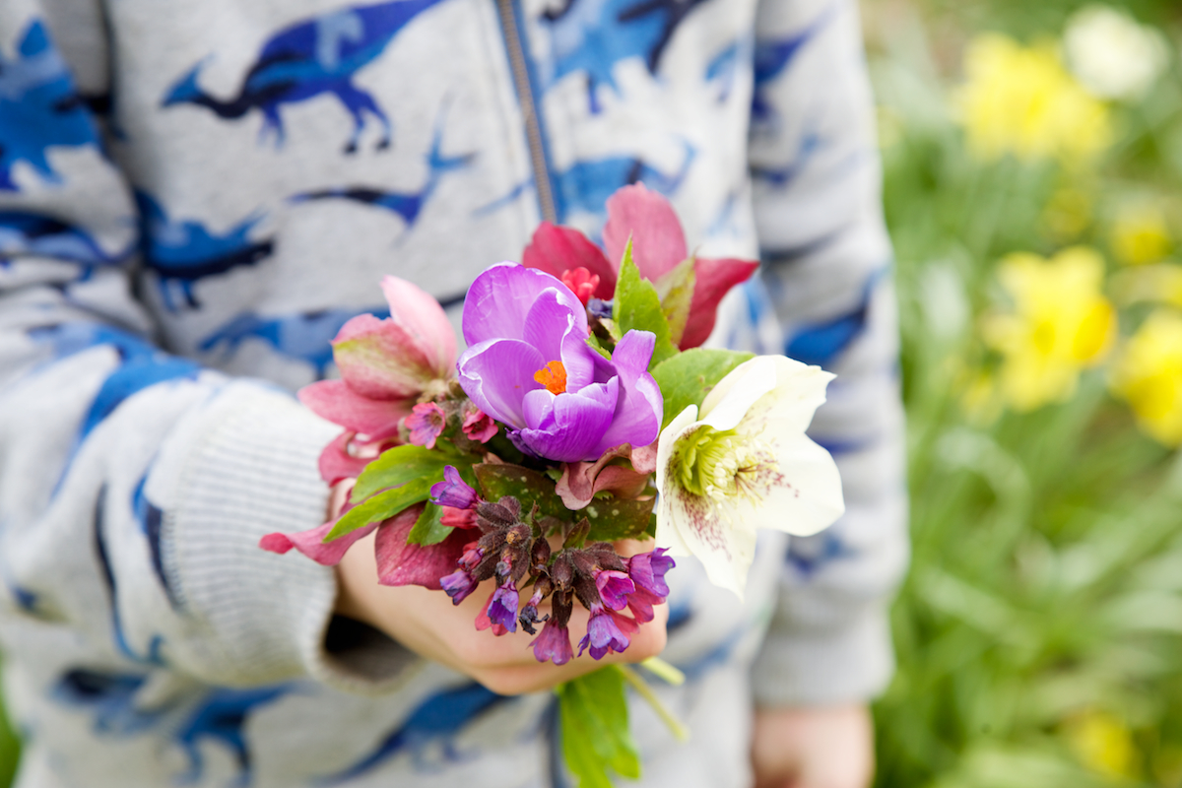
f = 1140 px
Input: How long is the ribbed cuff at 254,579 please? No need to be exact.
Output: That's around 3 inches.
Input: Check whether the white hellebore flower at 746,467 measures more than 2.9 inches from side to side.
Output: No.
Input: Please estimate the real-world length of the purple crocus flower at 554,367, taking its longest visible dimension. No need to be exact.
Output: Somewhere around 2 inches.
